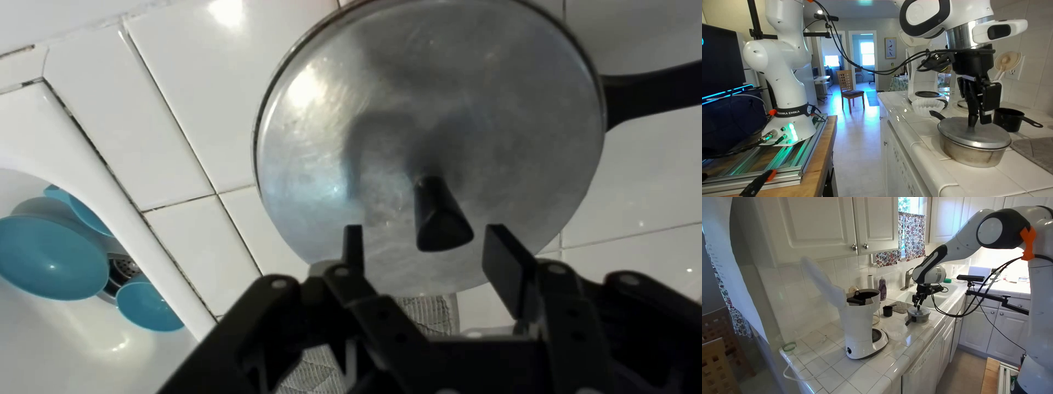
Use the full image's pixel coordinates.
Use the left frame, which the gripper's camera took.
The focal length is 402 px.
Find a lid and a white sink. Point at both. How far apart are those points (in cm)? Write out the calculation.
Lid: at (340, 165), depth ≈ 17.4 cm
White sink: at (68, 147), depth ≈ 24.6 cm
Gap across the image ≈ 16.9 cm
Depth gap = 24.6 − 17.4 = 7.2 cm
Distance = √(gap across the image² + depth gap²) = √(16.9² + 7.2²) = 18.4 cm
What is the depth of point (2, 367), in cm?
53.2
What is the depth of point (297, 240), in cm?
20.1
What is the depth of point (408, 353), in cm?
8.2
